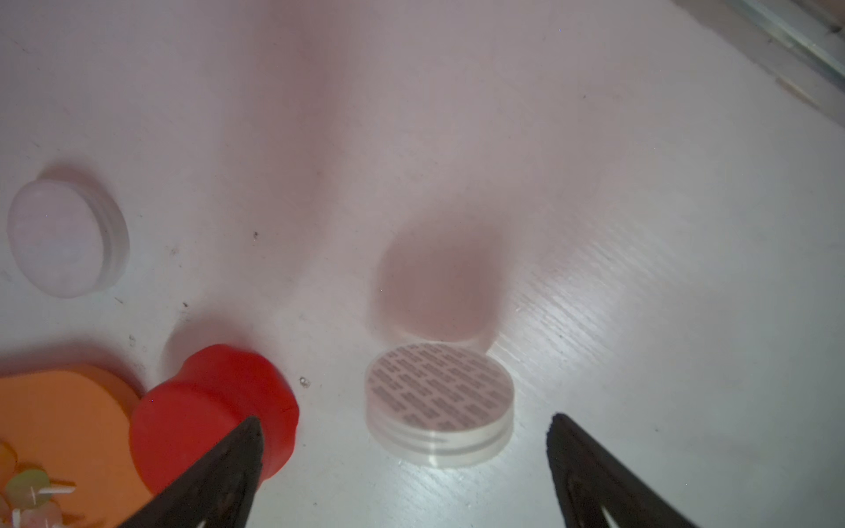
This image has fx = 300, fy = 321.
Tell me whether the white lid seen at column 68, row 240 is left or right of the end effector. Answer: left
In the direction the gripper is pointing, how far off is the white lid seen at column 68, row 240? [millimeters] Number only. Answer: 71
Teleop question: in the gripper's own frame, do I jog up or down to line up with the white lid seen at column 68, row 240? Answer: up
